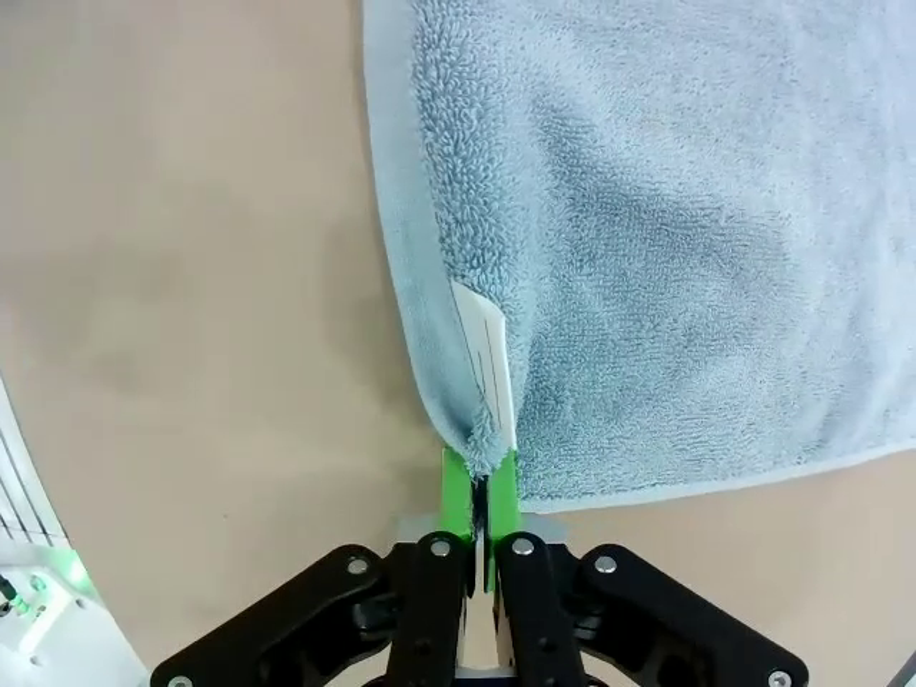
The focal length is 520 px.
### How far apart are the towel at (666, 185) and the small white label at (481, 318) in real space, point to point, in millimetres?
64

### How long is the small white label at (481, 318) at its longest point, in millimetres?
40

